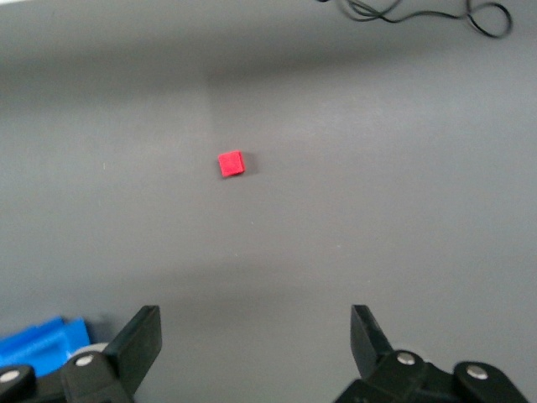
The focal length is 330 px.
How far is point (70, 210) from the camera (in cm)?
61.4
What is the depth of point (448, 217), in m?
0.578
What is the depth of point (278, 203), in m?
0.592
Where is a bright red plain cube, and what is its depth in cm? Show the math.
Pixel: (232, 164)
Endpoints: (228, 151), (234, 174)
Size in pixels = √((234 − 228)² + (174 − 151)²) = 24 px
Real size ≈ 4.1 cm
Distance = focal length × real size ÷ size in pixels = 330 × 4.1 ÷ 24 = 56.4 cm
